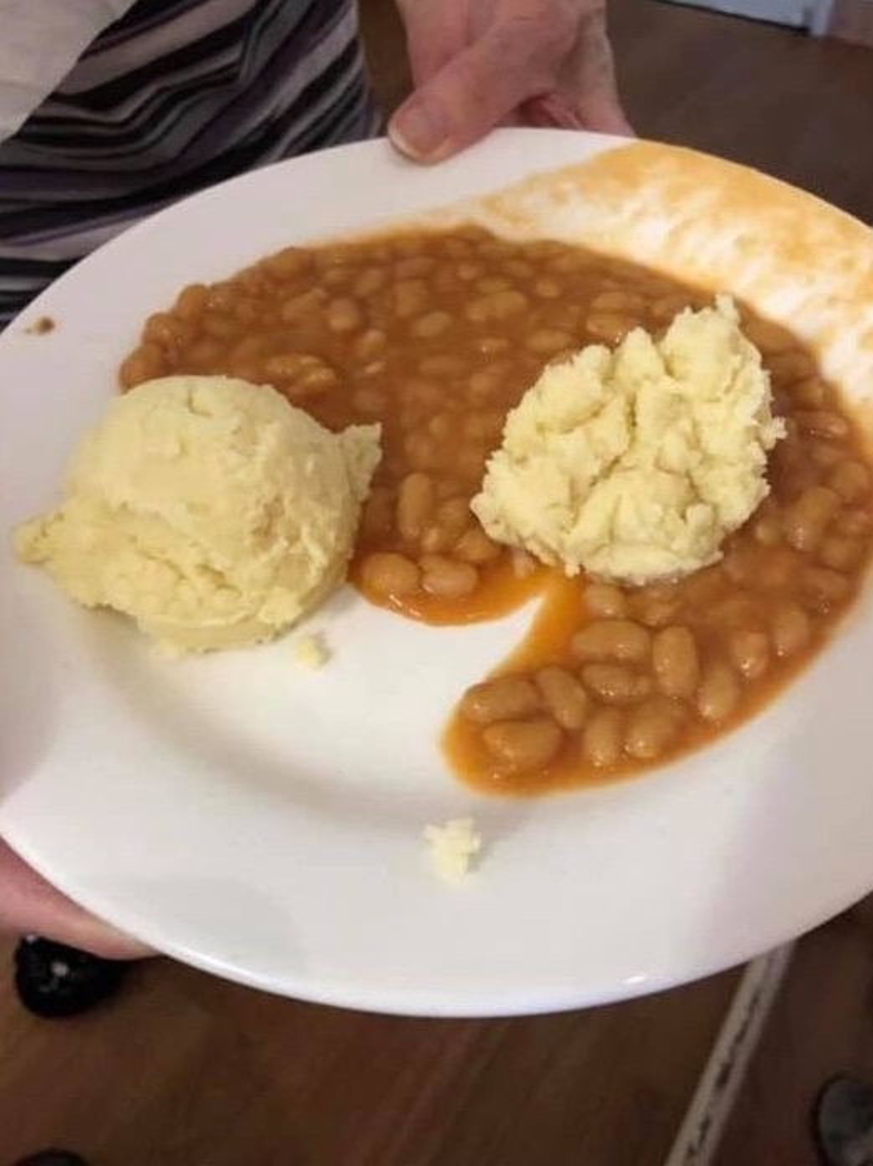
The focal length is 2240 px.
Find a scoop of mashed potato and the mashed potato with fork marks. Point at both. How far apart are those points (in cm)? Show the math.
Scoop of mashed potato: pixel (206, 511), depth ≈ 49.6 cm
Mashed potato with fork marks: pixel (637, 451), depth ≈ 51.8 cm
Offset across the image ≈ 9.8 cm
Depth offset = 51.8 - 49.6 = 2.2 cm
Straight-line distance = √(offset across the image² + depth offset²) = √(9.8² + 2.2²) = 10.0 cm
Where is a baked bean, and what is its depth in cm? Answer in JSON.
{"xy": [523, 744], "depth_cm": 47.7}
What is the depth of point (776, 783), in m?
0.46
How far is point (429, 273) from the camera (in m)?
0.59
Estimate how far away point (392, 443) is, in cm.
54.5
